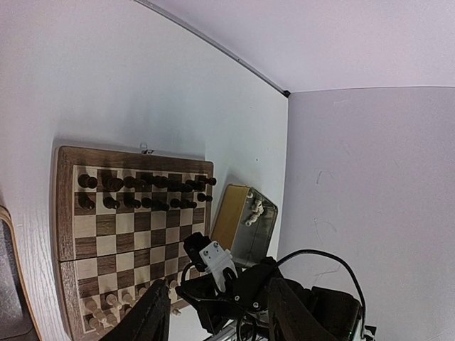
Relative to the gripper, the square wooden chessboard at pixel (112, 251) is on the left.
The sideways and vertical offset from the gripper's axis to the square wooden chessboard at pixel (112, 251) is 152 millimetres to the left and 150 millimetres down.
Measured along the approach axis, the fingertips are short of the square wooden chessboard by 160 millimetres.
